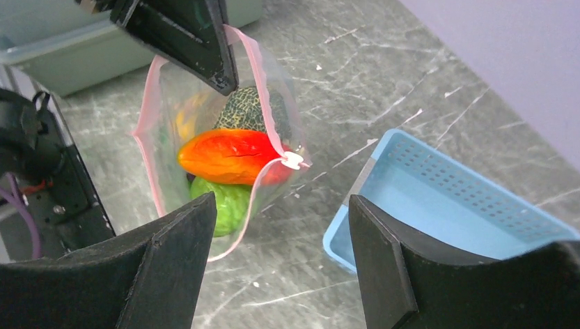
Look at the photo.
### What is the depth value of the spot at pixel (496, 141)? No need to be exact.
About 54 centimetres.

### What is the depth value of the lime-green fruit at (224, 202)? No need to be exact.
About 28 centimetres.

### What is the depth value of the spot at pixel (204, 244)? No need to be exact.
About 13 centimetres.

